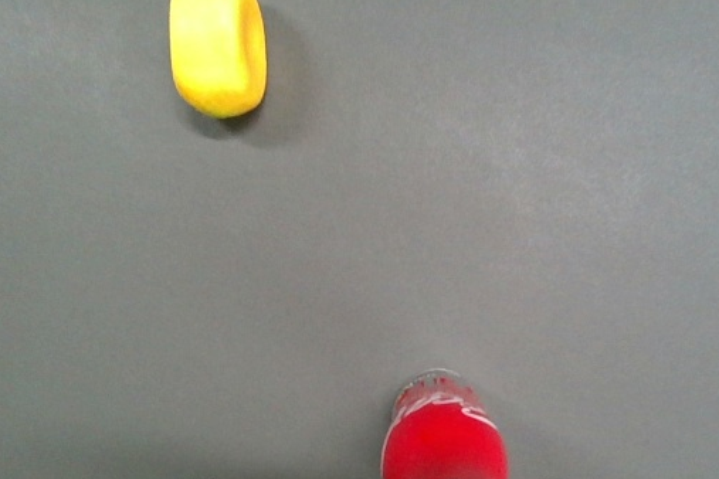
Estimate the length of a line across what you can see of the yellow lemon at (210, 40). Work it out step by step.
True size ≈ 5.2 cm
Edges: (170, 42), (265, 38)
Size in pixels = √((265 - 170)² + (42 - 38)²) = 95 px
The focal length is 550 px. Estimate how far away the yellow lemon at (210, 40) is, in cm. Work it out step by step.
Depth = focal length × true size / size in pixels = 550 × 5.2 / 95 = 30.1 cm
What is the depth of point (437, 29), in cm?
32.6
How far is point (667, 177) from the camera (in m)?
0.326
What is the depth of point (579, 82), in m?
0.326
